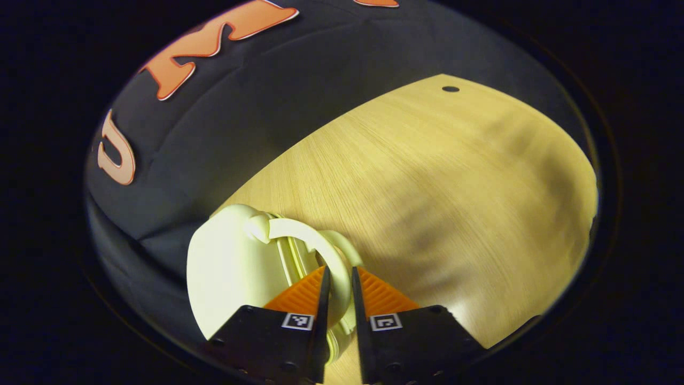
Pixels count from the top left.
The suitcase @ column 234, row 267 from the table @ column 427, row 186, distance, in m? Number only.
Answer: 0.260
Who's farther from the camera here, the table @ column 427, row 186 or the suitcase @ column 234, row 267?
Answer: table
How far back from the lens is the point at column 431, row 108, in m? Number only.
Answer: 0.307
is the point at column 477, row 125 closer than 0.17 metres to the camera
Answer: no
Length of the straight line joining the point at column 431, row 108 and the point at column 395, row 219, in m? Number only.
Answer: 0.310
Please tell me whether the point at column 319, row 169 or the point at column 315, row 217 is farther from the camera.
Answer: point at column 319, row 169
